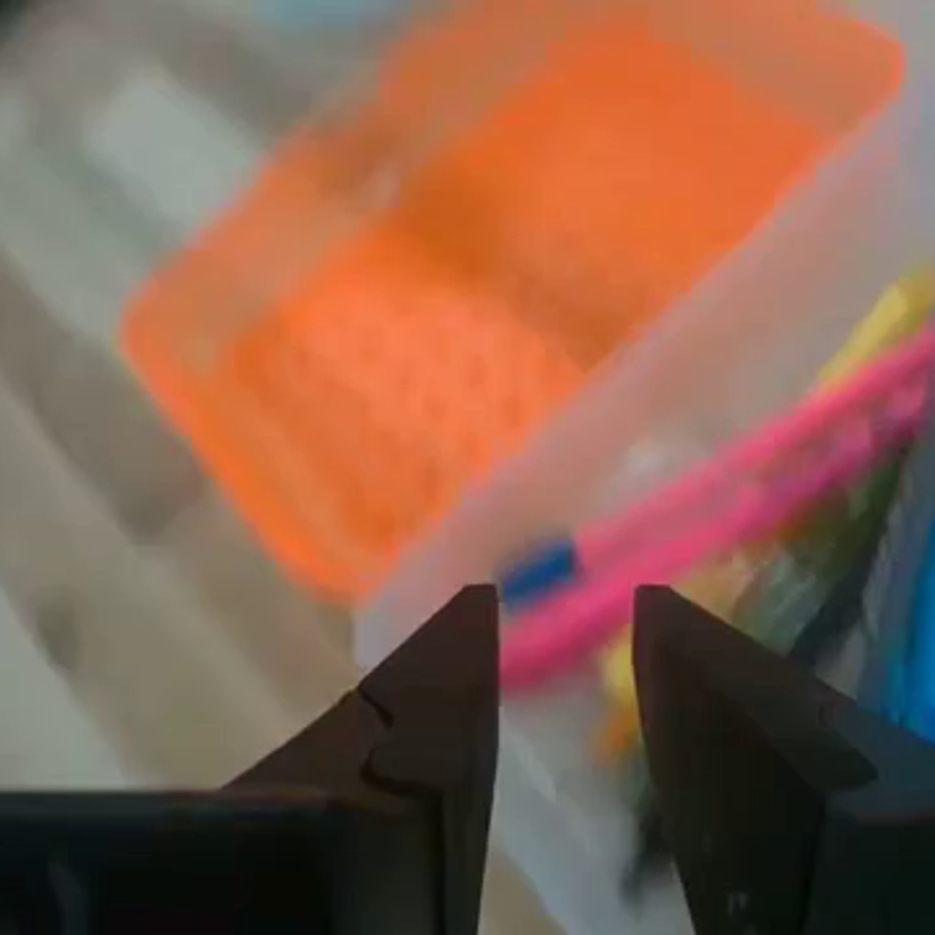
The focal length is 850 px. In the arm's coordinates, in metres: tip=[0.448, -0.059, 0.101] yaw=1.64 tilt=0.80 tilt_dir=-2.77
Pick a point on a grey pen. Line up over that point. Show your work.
Grey pen: at (931, 468)
Spot straight below the gripper: (661, 720)
Error right in the image ~ 0.063 m
Error up in the image ~ 0.046 m
Image right, in the arm's axes = (cos(yaw), sin(yaw)) = (cos(1.64), sin(1.64)) = (-0.069, 0.998)
Image up, in the arm's axes = (-sin(yaw), cos(yaw)) = (-0.998, -0.069)
Move = error right * image right + error up * image up = 0.063 * (-0.069, 0.998) + 0.046 * (-0.998, -0.069) = (-0.050, 0.060) m
Goal = tip + move = (0.448, -0.059) + (-0.050, 0.060) = (0.398, 0.001) m
Length of the move = sqrt((-0.050)**2 + 0.060**2) = 0.078 m
Already lined up (within 0.02 m)? 0.078 >= 0.02, so no
